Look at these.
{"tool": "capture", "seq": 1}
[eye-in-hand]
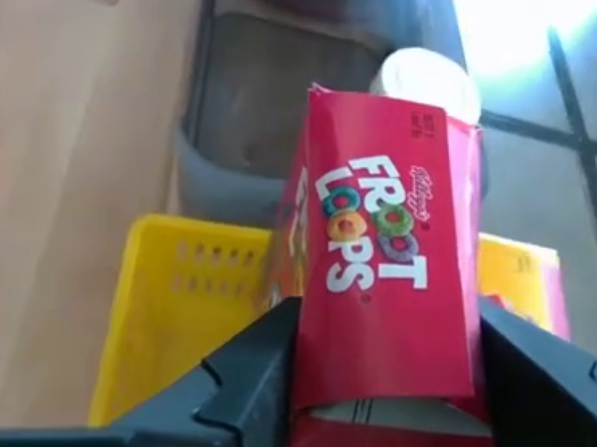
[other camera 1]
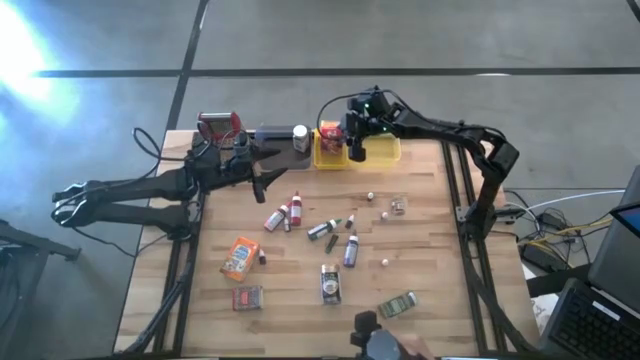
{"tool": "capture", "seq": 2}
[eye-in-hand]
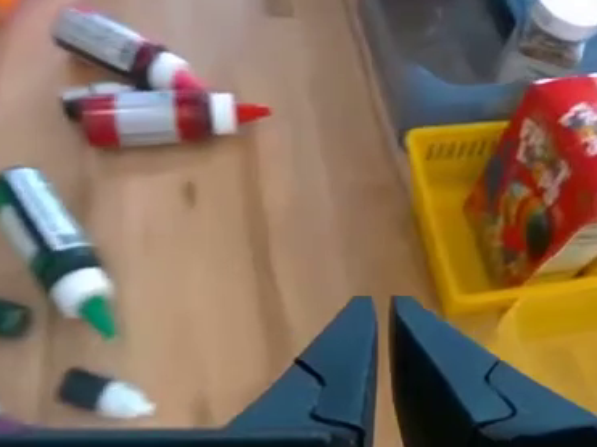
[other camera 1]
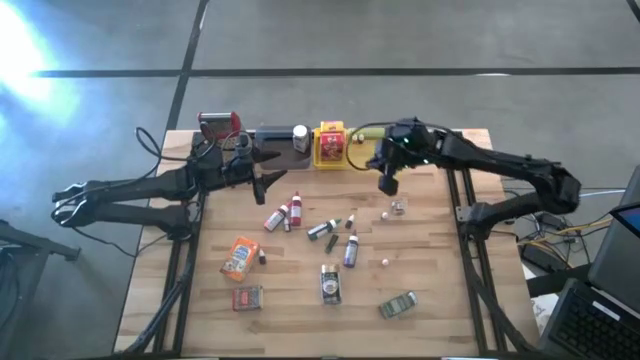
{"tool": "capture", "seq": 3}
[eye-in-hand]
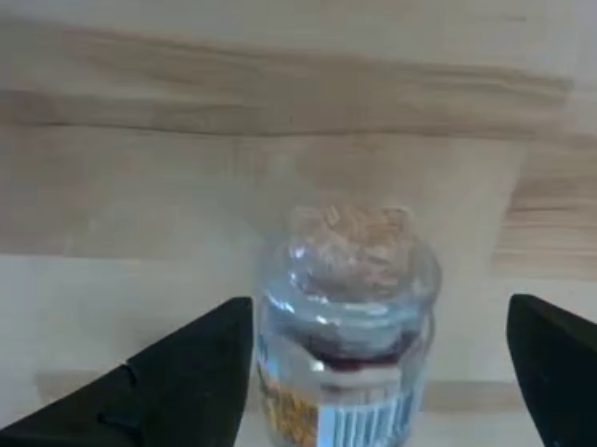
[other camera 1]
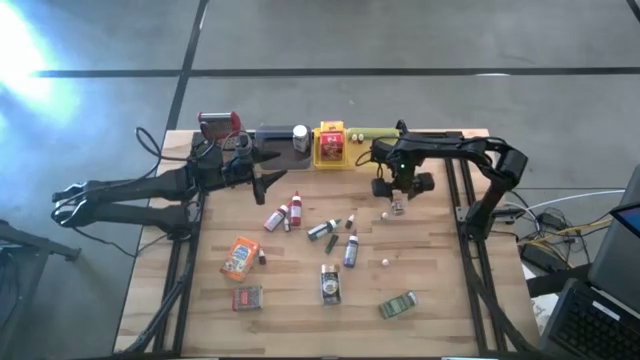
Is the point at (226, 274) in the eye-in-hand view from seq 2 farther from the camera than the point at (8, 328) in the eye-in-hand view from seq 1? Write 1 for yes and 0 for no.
1
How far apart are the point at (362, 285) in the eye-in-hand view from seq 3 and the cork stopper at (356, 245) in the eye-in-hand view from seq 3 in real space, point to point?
roughly 8 mm
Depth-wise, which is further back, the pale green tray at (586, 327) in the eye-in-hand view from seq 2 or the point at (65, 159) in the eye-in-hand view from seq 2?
the point at (65, 159) in the eye-in-hand view from seq 2
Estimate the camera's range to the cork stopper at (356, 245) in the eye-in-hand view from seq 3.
roughly 105 mm
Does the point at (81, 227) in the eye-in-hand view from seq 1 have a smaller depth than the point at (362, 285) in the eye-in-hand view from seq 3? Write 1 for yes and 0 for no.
0
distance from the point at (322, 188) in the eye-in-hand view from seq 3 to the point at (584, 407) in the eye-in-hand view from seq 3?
roughly 71 mm
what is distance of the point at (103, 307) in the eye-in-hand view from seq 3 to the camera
roughly 148 mm
